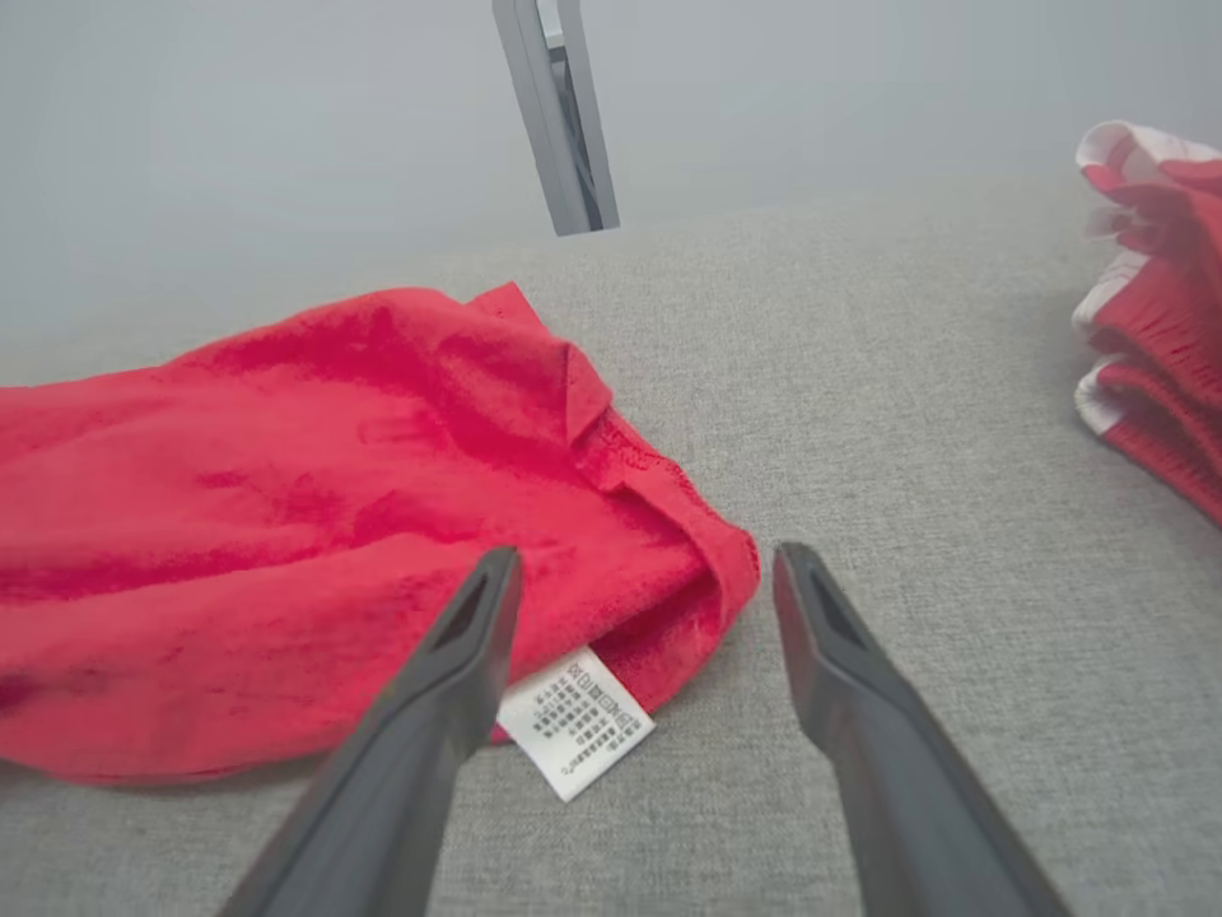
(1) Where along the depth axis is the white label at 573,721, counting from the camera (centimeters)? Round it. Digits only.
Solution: 14
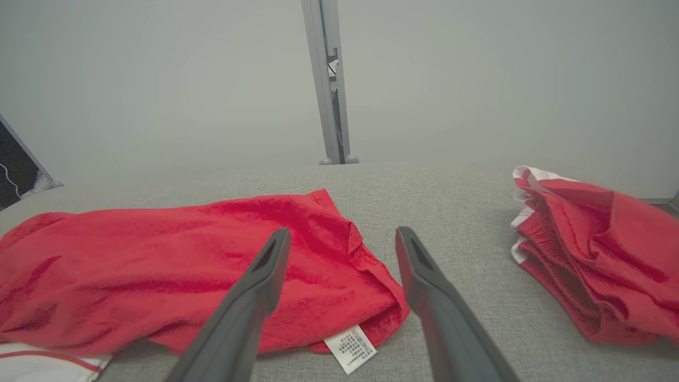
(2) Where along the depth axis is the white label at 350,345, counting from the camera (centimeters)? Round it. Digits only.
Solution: 18
